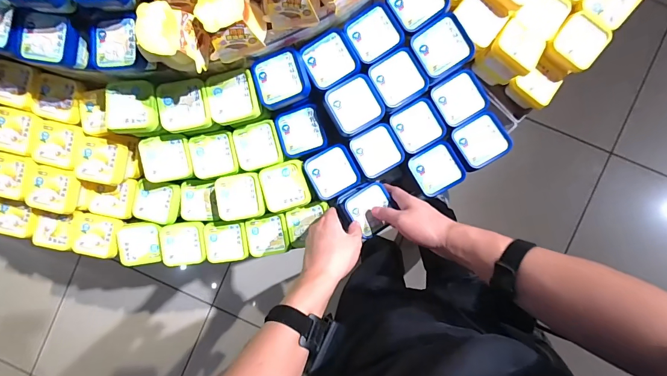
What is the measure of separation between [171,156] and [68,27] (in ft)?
0.690

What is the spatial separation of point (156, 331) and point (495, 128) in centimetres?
148.6

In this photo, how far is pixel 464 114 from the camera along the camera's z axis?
1.742 feet

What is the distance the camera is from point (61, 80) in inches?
21.79

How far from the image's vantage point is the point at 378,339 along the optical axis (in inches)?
17.37

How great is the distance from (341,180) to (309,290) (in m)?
0.192

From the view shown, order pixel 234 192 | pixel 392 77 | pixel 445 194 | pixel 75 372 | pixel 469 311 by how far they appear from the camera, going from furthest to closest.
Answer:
1. pixel 75 372
2. pixel 445 194
3. pixel 234 192
4. pixel 392 77
5. pixel 469 311

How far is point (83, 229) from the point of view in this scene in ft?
1.993

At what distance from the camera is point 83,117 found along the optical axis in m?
0.552

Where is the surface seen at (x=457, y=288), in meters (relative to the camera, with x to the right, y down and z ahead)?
(0.195, 0.158, 0.545)

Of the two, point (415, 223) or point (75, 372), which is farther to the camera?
point (75, 372)

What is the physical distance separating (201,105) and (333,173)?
8.67 inches

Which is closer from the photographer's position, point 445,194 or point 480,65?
point 480,65

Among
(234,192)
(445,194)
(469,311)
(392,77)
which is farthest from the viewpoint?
(445,194)

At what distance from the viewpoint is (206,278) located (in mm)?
1422

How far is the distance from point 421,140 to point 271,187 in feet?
0.812

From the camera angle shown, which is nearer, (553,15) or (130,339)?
(553,15)

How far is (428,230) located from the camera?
45.4cm

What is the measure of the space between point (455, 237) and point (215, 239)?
0.399m

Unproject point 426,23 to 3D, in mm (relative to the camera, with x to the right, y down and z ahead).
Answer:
(131, -231, 489)

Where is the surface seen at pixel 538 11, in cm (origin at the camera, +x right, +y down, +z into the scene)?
(31.4, -27.0, 53.3)

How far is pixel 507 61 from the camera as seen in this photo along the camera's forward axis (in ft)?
1.711

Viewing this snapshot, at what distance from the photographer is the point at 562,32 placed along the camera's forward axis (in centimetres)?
53.9
